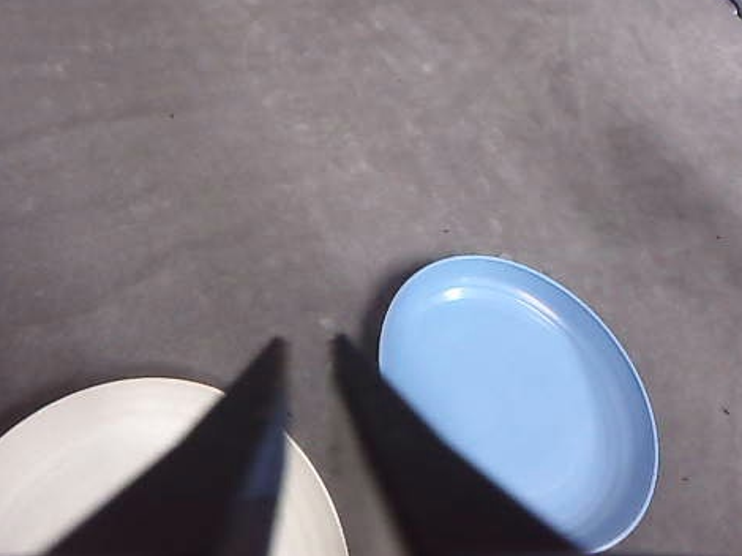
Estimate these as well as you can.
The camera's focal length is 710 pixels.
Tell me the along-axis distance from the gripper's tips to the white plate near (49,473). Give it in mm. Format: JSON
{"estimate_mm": 191}

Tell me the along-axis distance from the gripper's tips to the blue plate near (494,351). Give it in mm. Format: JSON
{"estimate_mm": 325}

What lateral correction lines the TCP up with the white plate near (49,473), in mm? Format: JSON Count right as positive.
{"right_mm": -136}

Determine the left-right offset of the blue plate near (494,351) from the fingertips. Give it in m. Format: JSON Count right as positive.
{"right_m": 0.127}

